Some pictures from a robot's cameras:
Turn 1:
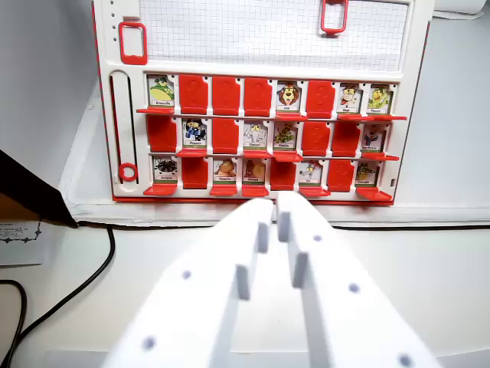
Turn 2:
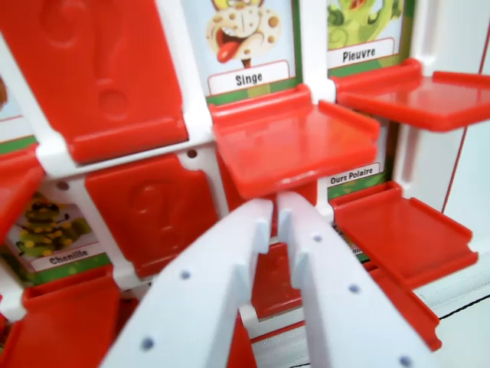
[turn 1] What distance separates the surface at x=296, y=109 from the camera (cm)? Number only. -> 27.6
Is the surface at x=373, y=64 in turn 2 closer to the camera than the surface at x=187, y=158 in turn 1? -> Yes
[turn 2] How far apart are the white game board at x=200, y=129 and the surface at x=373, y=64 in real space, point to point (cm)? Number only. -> 5.2
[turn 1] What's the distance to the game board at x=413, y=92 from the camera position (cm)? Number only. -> 26.8
